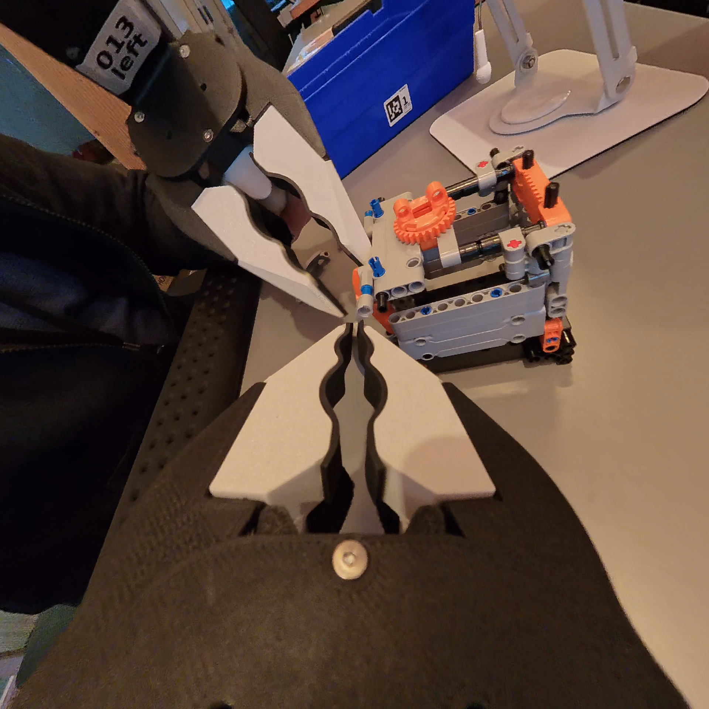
Seen from the camera, the spot at (515, 320) lies at a depth of 15 centimetres.
In camera coordinates, the spot at (697, 156) has a depth of 21 centimetres.
As for the spot at (687, 623) and the spot at (98, 346), the farther away is the spot at (98, 346).
The direct distance between the spot at (697, 156) and the spot at (515, 320) works out to 21 centimetres.
